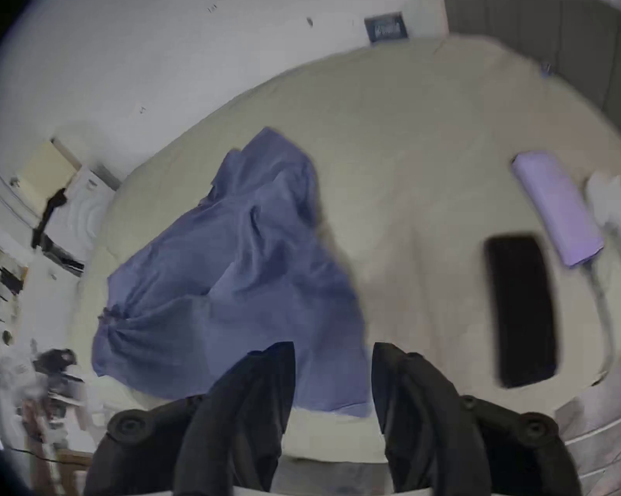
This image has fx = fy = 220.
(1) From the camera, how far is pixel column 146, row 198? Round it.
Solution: 62 cm.
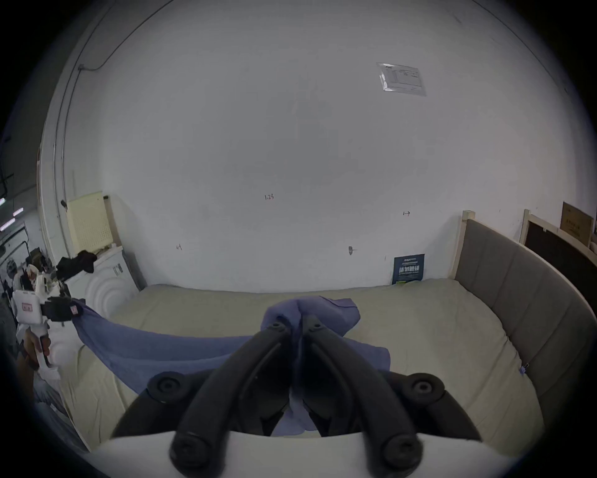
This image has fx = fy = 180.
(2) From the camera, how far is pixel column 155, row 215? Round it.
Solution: 87 cm.
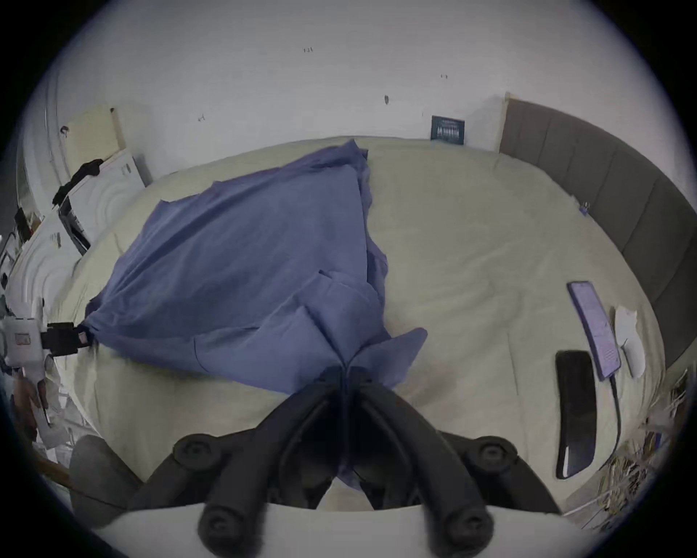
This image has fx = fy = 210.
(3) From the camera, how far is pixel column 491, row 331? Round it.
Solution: 17 cm.
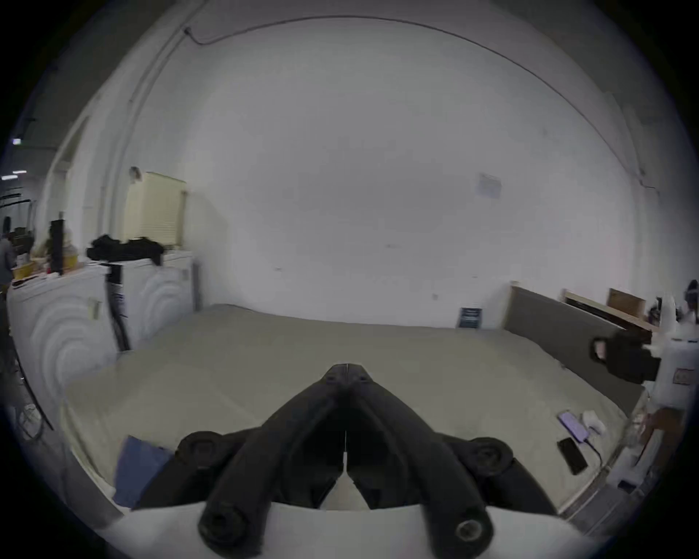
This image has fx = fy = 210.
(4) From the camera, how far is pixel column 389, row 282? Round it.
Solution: 121 cm.
